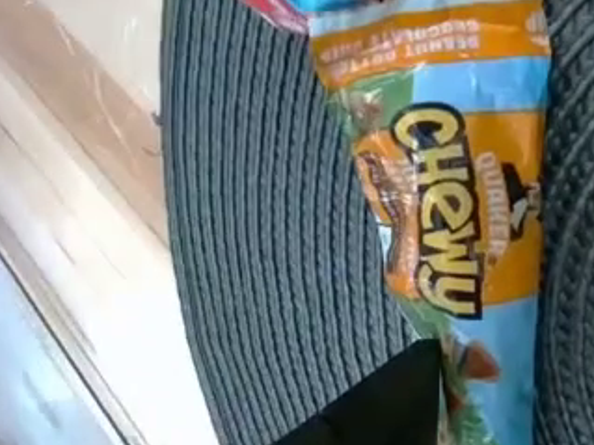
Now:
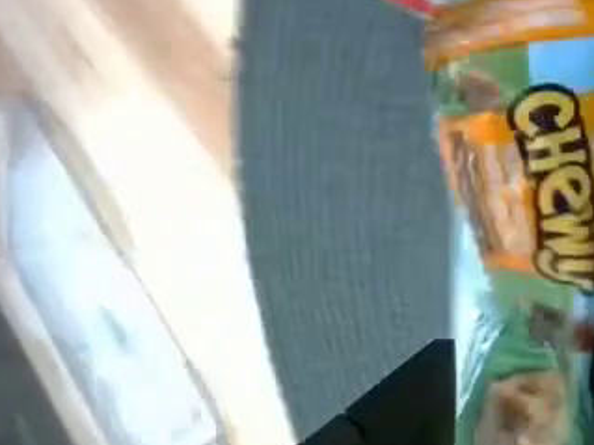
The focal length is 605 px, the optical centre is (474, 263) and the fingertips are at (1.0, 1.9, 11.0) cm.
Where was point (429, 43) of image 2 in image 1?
[323, 71]
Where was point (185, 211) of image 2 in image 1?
[115, 278]
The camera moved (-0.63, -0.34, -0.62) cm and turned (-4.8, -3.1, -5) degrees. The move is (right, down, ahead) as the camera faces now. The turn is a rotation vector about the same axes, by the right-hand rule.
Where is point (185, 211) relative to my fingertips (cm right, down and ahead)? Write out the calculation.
Match in image 1: (115, 278)
Lens distortion: small
Corrected for the turn = (115, 278) rotated by (4.8, 3.1, 5) degrees = (159, 198)
Shift in x = 159 − 185 = -26 px
Pixels from centre = 159 − 474 = -315 px
Depth = (focal length × move right − pixels from centre × move ahead) ÷ shift = (605 × (-0.63) − (-315) × (-0.62)) ÷ (-26) = (-381.15 − 195.3) ÷ (-26) = -576.45 ÷ (-26) = 22.2 cm
Right of the camera = (x − centre x) × depth ÷ focal length = (185 − 474) × 22.2 ÷ 605 = -10.6 cm
Down from the camera = (y − centre y) × depth ÷ focal length = (211 − 263) × 22.2 ÷ 605 = -1.9 cm
From the fingertips = (right, down, depth) − fingertips = (-10.6, -1.9, 22.2) − (1.0, 1.9, 11.0) = (-11.6, -3.8, 11.2) cm
Between the fingers? no
